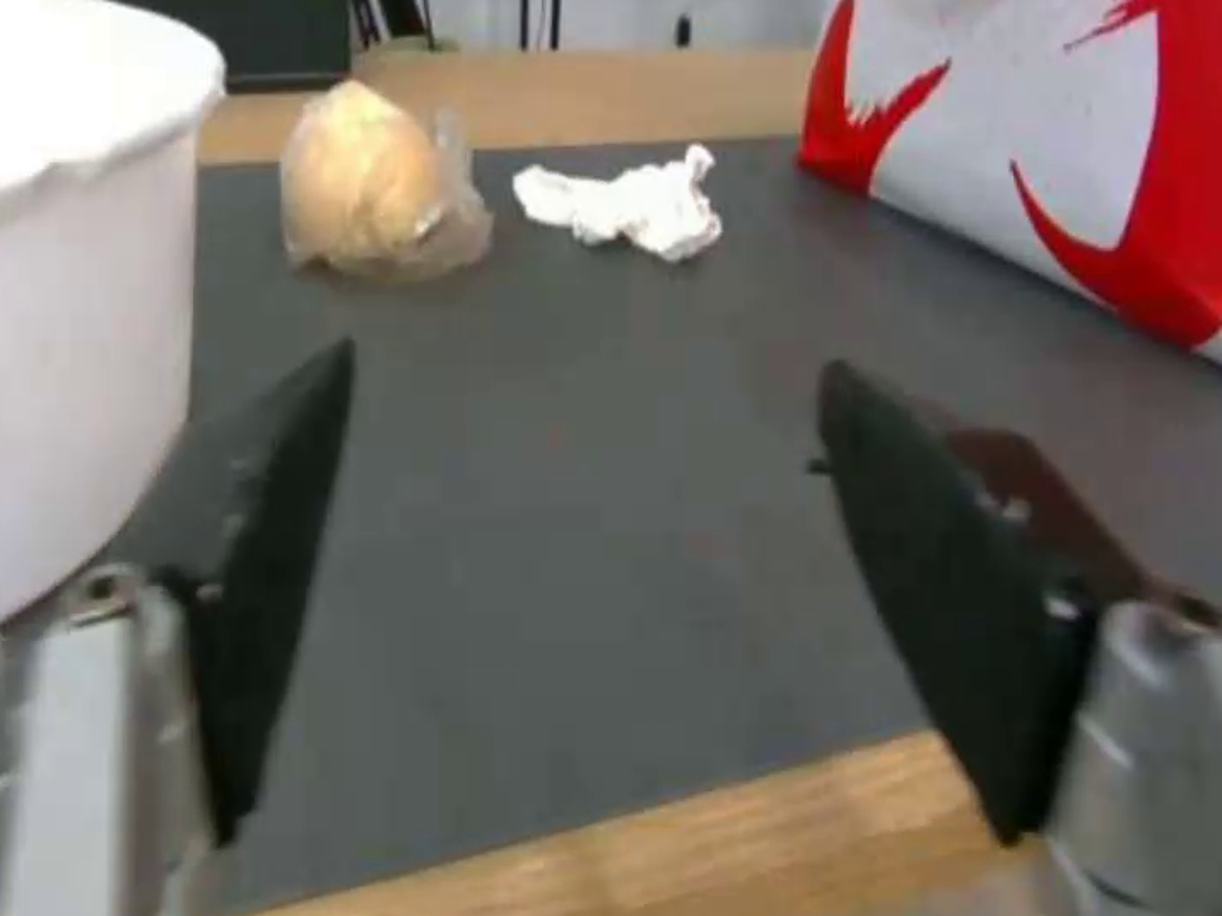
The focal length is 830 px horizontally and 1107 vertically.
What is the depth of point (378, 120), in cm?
38.2
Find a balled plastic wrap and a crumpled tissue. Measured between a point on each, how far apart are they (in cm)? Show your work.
Balled plastic wrap: pixel (375, 193), depth ~ 37.4 cm
Crumpled tissue: pixel (624, 204), depth ~ 41.9 cm
Offset across the image ~ 11.8 cm
Depth offset = 41.9 - 37.4 = 4.5 cm
Total distance = sqrt(offset across the image**2 + depth offset**2) = sqrt(11.8**2 + 4.5**2) = 12.6 cm
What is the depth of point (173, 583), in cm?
8.5
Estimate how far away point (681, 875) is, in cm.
17.6
